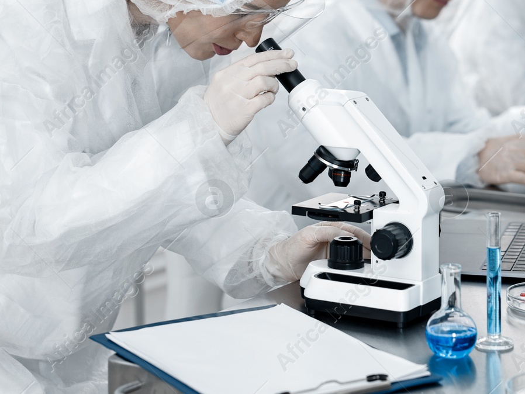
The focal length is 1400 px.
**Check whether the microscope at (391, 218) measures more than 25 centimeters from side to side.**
no

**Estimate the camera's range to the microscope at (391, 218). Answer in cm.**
I'd say 149.2 centimeters.

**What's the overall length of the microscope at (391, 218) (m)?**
Approximately 0.333 meters.

